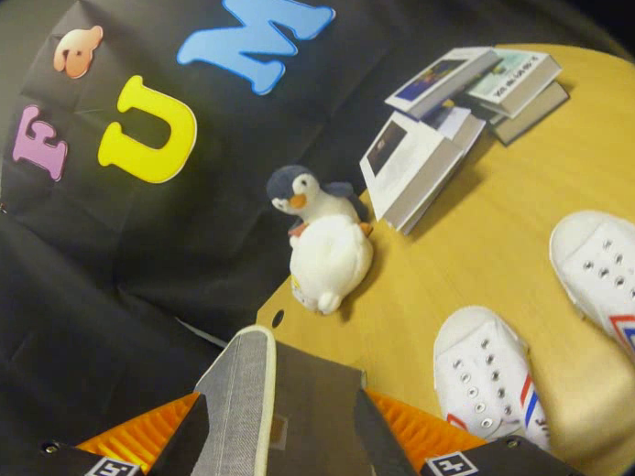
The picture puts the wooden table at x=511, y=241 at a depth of 284 mm.
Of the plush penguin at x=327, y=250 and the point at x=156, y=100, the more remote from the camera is the point at x=156, y=100.
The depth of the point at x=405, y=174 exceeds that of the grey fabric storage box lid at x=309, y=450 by 205 mm.
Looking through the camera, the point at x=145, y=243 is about 880 mm away.
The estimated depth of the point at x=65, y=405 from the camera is 504 mm.
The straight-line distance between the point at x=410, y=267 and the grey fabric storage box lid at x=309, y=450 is 304 mm.
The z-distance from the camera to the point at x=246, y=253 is 899 mm.
